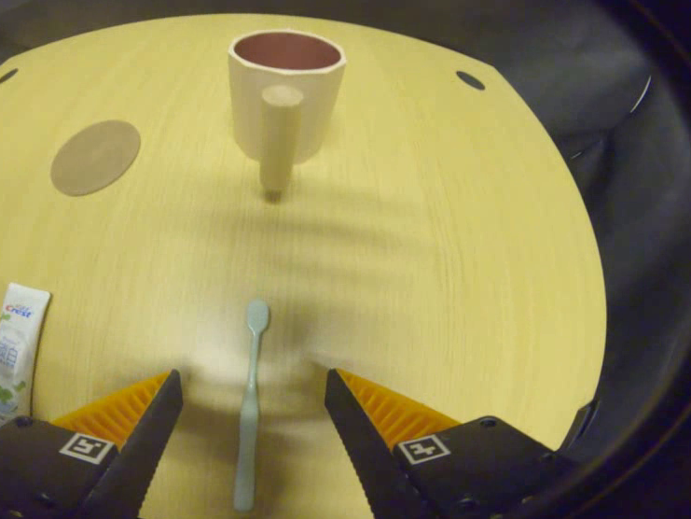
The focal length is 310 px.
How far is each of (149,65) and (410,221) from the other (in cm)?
35.2

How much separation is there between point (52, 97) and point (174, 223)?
30.8cm

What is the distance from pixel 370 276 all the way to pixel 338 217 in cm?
5.0

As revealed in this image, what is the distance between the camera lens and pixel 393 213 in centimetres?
22.4

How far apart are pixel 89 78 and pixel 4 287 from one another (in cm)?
31.2

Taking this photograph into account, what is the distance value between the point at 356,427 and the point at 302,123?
0.630 feet

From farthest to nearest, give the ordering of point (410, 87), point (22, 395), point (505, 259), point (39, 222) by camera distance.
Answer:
point (410, 87)
point (505, 259)
point (39, 222)
point (22, 395)

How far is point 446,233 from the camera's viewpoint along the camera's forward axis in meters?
0.230

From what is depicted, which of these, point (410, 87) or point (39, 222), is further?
point (410, 87)

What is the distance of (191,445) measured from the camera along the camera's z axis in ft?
0.422

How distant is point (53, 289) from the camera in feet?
0.438

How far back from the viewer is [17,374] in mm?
91

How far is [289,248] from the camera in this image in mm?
191

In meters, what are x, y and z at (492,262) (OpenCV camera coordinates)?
(0.124, 0.002, 0.234)

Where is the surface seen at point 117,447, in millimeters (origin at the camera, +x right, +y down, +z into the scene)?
(-62, 66, 56)

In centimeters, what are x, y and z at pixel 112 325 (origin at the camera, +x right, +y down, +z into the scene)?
(-13.6, 4.6, 14.1)

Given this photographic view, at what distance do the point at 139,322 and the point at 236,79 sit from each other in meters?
0.178

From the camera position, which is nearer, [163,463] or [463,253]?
[163,463]

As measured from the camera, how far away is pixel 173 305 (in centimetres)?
15.8

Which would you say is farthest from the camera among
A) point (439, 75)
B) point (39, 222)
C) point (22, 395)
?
point (439, 75)

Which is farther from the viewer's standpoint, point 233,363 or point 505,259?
point 505,259

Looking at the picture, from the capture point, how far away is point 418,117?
28.7 cm

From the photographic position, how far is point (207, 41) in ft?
0.938
